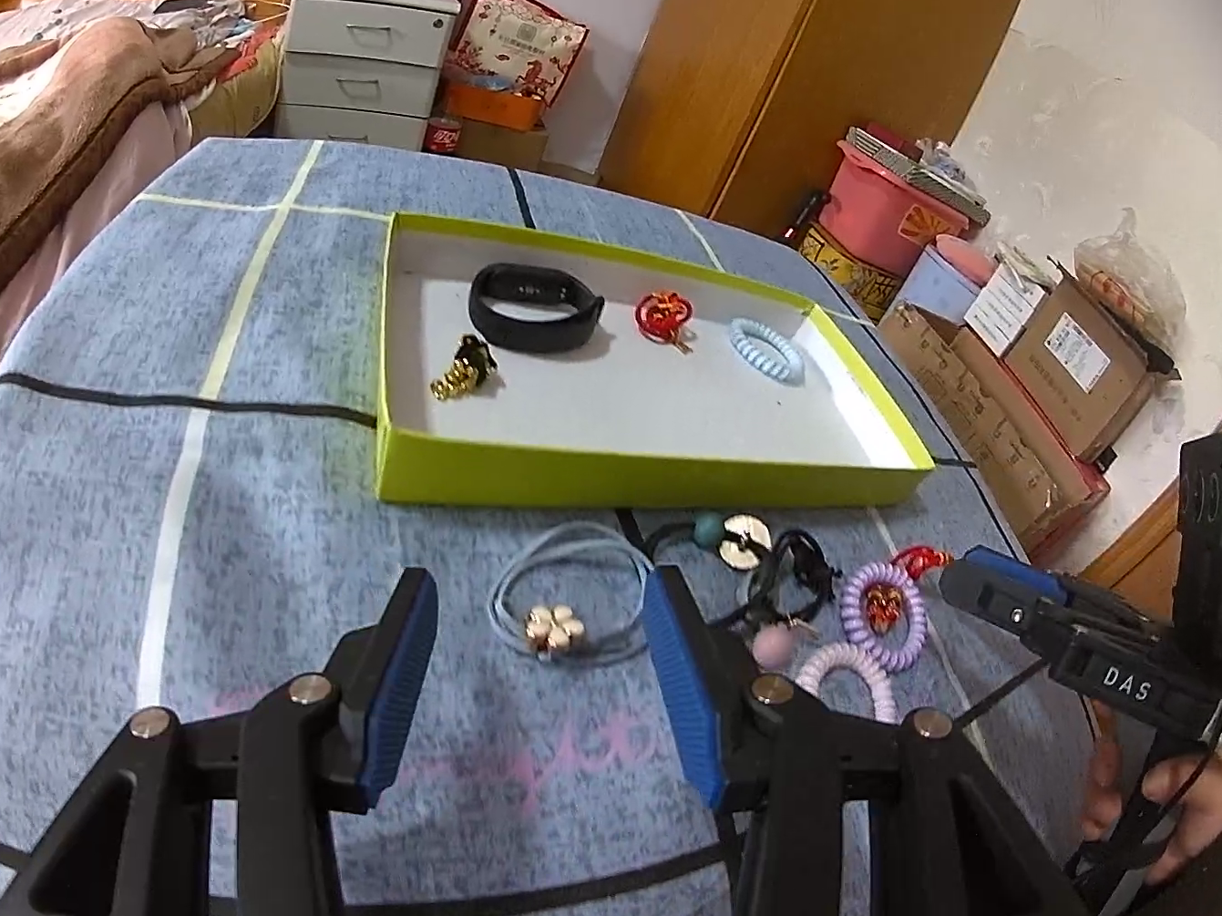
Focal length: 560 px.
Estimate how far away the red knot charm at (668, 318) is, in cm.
31.6
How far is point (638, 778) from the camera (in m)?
0.135
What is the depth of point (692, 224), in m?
0.451
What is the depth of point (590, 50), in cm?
147.1
